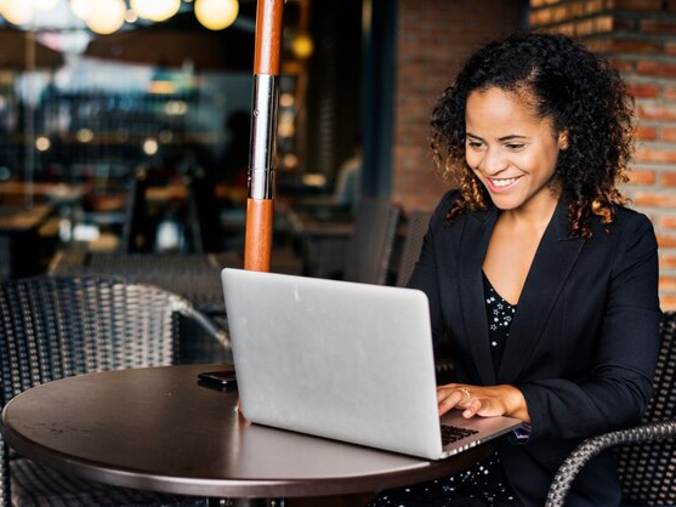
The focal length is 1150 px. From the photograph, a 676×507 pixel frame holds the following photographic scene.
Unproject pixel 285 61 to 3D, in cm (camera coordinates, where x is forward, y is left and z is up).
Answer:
(959, 43, 160)

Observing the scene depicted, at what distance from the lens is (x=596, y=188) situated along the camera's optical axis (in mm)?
2517

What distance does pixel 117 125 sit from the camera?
926 cm

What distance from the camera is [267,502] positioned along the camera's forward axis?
2.19 m

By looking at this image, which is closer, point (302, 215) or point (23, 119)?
point (302, 215)

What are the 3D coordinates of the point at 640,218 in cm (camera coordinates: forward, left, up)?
(245, -64, 7)

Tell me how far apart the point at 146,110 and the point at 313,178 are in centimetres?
155

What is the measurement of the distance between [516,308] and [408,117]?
5.91m

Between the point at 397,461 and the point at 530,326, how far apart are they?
2.25ft

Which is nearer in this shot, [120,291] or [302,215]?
[120,291]

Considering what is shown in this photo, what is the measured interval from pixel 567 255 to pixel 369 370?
798 millimetres

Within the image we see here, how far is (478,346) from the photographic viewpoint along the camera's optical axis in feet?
8.07

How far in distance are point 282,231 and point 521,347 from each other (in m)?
7.02

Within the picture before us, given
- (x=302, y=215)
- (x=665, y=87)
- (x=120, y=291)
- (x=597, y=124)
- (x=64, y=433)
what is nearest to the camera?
(x=64, y=433)

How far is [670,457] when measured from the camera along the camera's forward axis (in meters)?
2.90

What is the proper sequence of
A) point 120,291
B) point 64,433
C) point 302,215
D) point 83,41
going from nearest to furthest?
point 64,433
point 120,291
point 302,215
point 83,41

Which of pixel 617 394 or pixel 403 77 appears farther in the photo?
pixel 403 77

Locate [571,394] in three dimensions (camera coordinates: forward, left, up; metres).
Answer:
(2.18, -0.44, -0.27)

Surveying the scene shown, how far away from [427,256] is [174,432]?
89 centimetres

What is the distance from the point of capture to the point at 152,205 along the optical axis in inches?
353

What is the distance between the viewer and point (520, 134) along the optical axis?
2.39m

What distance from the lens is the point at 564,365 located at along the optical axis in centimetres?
241

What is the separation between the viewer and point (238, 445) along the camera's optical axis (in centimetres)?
192
